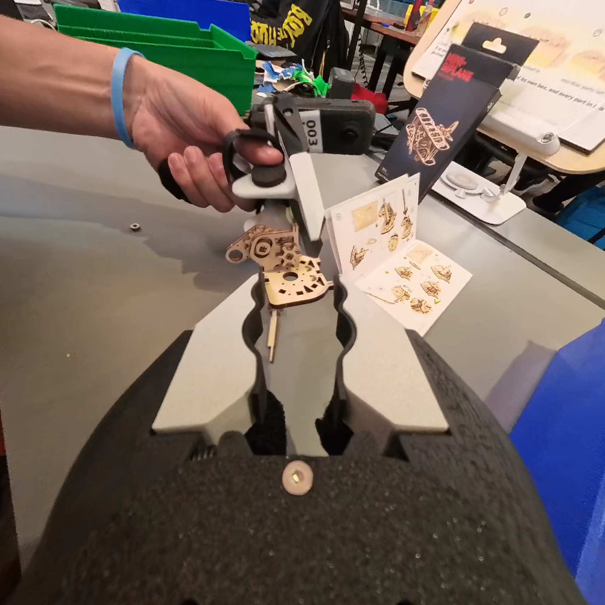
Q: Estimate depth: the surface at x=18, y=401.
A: 0.172 meters
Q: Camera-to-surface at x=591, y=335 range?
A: 0.235 meters
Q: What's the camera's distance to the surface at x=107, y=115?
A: 0.207 meters
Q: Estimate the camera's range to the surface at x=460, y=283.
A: 0.321 meters
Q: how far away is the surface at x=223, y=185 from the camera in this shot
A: 0.211 meters
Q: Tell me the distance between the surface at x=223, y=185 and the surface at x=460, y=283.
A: 0.297 meters
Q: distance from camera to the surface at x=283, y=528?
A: 0.043 meters
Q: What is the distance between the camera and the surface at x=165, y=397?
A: 0.069 meters
